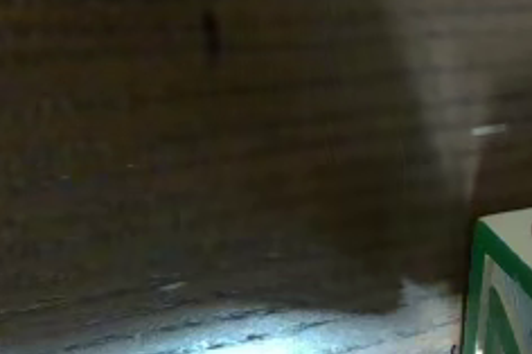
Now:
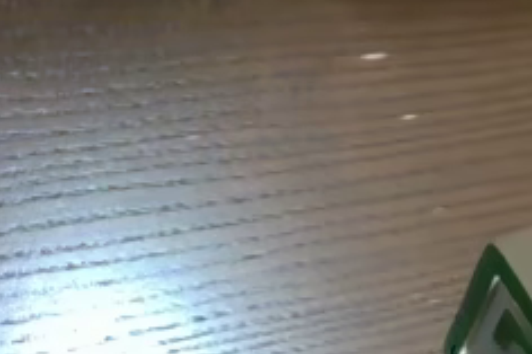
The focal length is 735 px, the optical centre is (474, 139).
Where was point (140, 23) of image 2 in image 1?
[66, 97]
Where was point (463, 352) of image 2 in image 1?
on the gripper
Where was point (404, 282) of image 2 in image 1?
out of view
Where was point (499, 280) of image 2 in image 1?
on the gripper
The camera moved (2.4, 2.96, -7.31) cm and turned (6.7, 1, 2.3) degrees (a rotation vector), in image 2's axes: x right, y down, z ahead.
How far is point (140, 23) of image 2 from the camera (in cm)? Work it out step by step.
Match in image 1: (66, 97)
Lens distortion: small
Corrected for the turn = (66, 97) rotated by (-6.7, -1, -2.3) degrees = (49, 200)
Disparity in y = 200 − 23 = 177 px
Pixels from centre = 200 − 139 = 61 px
Depth = (focal length × move down − pixels from centre × move ahead) / disparity = (735 × 2.96 − 61 × (-7.31)) / 177 = (2175.6 − (-445.91)) / 177 = 2621.51 / 177 = 14.8 cm
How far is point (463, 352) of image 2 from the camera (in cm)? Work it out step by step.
Match in image 1: it moves with the camera, so can't triangulate
Estimated depth ≈ 10.2 cm
